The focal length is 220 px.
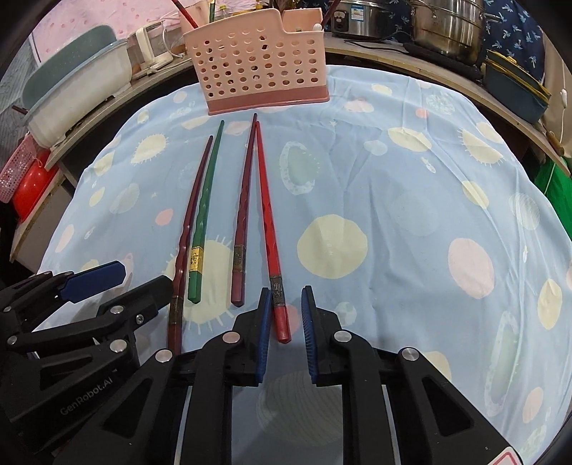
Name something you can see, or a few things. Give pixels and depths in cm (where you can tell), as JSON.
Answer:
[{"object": "bright red chopstick", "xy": [266, 214], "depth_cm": 16.0}, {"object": "blue-green tub", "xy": [74, 82]}, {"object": "white kettle", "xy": [150, 47]}, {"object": "green chopstick", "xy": [205, 211], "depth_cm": 17.1}, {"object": "maroon chopstick", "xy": [186, 229], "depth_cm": 16.5}, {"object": "pink perforated utensil holder", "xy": [260, 60], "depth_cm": 21.3}]

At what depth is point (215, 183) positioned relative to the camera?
190 millimetres

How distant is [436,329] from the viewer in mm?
102

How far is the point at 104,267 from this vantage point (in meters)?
0.118

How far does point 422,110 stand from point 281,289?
28.9 centimetres

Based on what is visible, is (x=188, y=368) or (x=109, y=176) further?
(x=109, y=176)

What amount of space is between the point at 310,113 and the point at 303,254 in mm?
192

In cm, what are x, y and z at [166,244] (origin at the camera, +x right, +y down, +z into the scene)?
(-9.8, 0.3, 16.0)

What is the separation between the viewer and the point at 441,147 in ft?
0.605

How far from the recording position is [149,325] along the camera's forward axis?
0.407 feet

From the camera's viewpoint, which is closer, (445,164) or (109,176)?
(445,164)

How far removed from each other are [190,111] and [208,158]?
198mm

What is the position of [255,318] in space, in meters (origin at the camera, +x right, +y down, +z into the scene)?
(-0.014, 0.034, 0.093)

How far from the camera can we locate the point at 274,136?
0.723 ft

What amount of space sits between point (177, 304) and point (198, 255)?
0.037 meters

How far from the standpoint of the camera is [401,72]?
0.391 meters

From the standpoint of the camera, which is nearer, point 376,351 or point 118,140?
point 376,351

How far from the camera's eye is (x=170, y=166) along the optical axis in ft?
0.722
